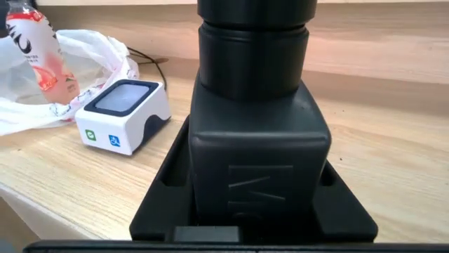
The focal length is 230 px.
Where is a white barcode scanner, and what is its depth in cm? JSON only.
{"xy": [122, 118], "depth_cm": 30.2}
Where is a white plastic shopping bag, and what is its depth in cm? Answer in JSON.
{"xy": [100, 64], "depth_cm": 55.7}
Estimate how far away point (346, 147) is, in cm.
31.3
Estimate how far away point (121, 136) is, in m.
0.306
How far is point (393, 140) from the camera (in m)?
0.317
